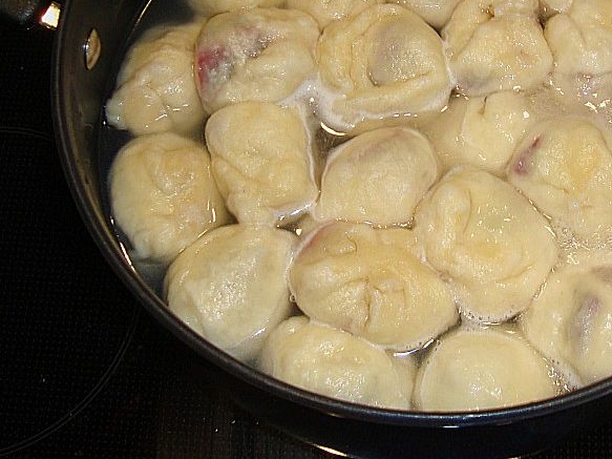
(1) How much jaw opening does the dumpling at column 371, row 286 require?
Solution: 4.2 cm
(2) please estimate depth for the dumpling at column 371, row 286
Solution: 48.0 cm
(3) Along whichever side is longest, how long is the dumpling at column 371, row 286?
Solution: 6.3 cm
